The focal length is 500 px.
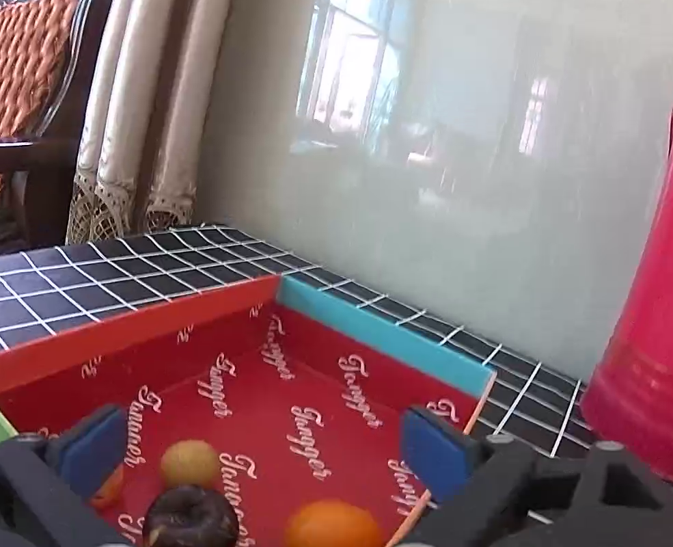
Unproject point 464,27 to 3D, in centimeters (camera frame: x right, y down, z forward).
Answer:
(15.0, -27.3, 51.3)

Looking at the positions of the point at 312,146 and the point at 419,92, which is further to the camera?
the point at 312,146

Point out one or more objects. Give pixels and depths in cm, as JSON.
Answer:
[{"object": "red box", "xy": [313, 416], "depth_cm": 29.7}]

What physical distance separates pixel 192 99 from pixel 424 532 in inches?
25.57

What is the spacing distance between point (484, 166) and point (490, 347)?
0.189 metres

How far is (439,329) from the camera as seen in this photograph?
0.495 metres

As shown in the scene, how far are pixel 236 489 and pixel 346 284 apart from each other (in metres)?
0.355

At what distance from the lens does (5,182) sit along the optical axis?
0.672 m

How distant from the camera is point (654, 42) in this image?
405mm

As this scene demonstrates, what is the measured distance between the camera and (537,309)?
0.505 meters

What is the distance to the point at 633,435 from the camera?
33.5cm

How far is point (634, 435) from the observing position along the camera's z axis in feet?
1.096

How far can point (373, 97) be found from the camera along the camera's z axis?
58.1cm

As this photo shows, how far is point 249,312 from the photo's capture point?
1.089 feet

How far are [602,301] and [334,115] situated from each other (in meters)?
0.377

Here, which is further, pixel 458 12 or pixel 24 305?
pixel 458 12

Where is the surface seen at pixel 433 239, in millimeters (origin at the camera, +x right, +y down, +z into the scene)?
(108, -38, 561)
